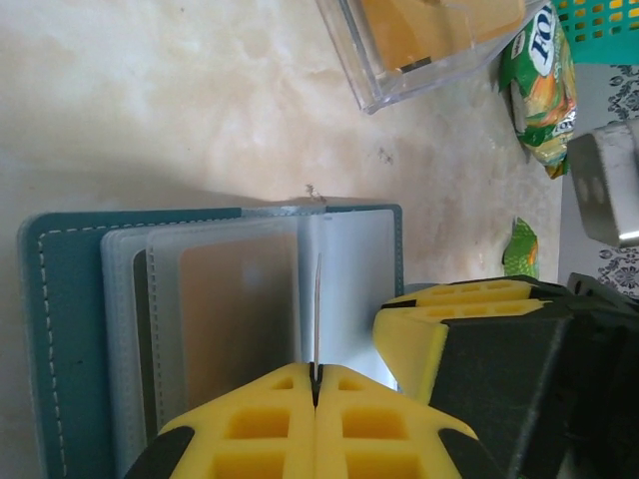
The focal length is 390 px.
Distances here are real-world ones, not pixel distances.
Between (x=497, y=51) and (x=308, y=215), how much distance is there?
102 millimetres

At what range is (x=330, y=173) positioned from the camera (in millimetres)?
159

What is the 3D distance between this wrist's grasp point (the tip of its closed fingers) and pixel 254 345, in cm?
3.2

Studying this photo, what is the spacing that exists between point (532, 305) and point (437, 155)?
119mm

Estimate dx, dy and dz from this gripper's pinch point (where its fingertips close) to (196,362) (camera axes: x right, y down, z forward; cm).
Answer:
(-3.1, -0.3, 0.9)

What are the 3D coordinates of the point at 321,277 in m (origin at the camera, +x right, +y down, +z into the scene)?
(0.003, 0.013, 0.146)

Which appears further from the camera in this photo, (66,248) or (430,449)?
(66,248)

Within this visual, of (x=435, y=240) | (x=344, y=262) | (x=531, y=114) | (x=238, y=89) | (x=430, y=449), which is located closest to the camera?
(x=430, y=449)

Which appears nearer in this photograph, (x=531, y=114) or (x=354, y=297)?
(x=354, y=297)

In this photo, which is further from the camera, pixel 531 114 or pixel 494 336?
pixel 531 114

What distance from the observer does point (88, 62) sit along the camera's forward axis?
91 mm

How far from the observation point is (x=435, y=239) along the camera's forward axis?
235 millimetres

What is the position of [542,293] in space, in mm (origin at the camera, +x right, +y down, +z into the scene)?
(91, 20, 154)

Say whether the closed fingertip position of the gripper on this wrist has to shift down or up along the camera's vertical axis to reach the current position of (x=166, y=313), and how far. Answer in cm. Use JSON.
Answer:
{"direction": "up", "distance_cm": 1.7}

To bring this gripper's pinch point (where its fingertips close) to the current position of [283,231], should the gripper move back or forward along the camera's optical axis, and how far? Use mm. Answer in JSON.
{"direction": "forward", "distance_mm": 37}

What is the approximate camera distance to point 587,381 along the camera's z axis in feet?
0.405

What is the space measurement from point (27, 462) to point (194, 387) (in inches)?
1.48

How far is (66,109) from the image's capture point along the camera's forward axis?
0.088 meters

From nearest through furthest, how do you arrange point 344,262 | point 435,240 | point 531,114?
point 344,262 → point 435,240 → point 531,114

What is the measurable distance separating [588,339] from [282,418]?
10.5cm

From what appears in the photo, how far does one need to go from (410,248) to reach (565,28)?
320 millimetres

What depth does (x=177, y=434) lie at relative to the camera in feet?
0.200

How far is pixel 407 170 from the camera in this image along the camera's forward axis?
0.672 ft

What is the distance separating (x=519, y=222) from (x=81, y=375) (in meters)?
0.358

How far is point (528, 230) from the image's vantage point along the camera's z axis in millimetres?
345

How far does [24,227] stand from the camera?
0.081 meters

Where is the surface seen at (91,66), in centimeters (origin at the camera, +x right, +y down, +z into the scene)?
(-5.2, -4.2, 9.2)
